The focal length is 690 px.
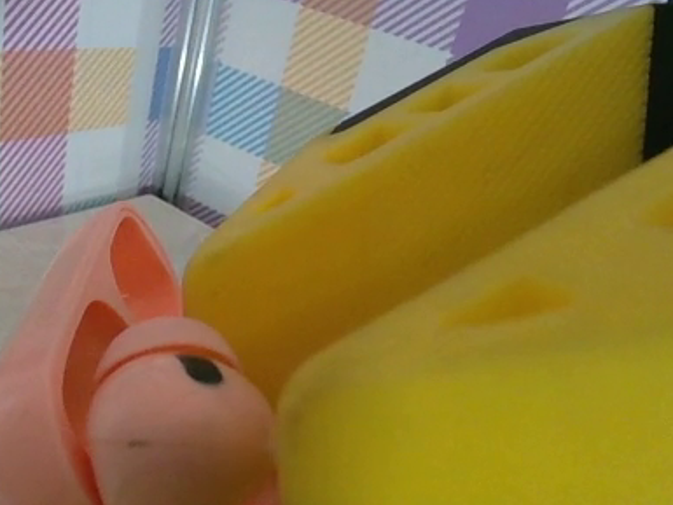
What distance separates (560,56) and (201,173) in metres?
0.83

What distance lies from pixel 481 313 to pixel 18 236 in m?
0.69

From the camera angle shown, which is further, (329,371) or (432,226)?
(432,226)

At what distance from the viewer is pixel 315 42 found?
766 mm

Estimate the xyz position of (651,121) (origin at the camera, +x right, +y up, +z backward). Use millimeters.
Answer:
(36, 15, -85)

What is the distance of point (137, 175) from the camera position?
2.767 ft

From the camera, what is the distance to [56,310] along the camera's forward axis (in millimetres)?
62

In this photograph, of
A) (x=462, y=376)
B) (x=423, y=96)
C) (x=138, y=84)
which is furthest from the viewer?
(x=138, y=84)

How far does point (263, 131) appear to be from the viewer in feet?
2.70

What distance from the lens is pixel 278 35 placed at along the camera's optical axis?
78.4cm

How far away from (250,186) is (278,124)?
0.09 meters

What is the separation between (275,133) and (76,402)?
2.538 feet

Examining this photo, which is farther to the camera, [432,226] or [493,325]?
[432,226]

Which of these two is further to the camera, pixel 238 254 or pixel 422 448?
pixel 238 254

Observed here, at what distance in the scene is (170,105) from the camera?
83.4cm

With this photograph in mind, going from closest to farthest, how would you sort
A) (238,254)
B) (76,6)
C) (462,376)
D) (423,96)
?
(462,376) < (238,254) < (423,96) < (76,6)

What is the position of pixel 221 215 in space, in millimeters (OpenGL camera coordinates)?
(-149, 47, -878)

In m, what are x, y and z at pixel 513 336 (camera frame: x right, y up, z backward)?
(0.008, -0.004, -0.033)

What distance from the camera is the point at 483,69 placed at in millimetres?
88

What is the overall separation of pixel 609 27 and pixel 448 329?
0.06m

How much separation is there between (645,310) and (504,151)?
4.8 centimetres

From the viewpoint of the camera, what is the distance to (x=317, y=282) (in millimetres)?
70

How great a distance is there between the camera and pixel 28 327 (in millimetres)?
61
